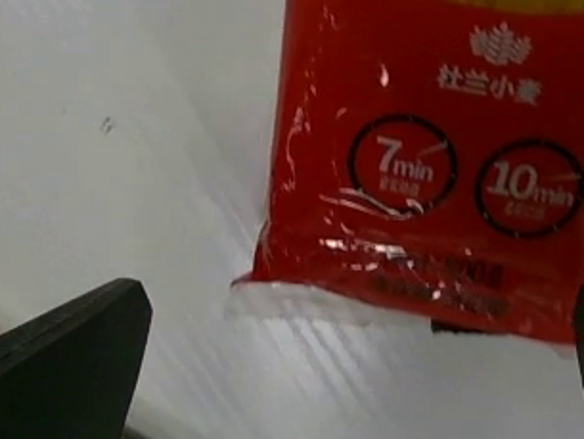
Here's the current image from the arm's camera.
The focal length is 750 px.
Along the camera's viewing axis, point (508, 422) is 20.1 centimeters out.
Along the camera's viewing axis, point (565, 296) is 15.0 centimeters out.
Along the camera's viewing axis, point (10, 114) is 18.3 centimeters out.
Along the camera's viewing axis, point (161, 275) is 19.7 centimeters out.
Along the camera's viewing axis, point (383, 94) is 13.7 centimeters out.
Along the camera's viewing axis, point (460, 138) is 13.7 centimeters out.
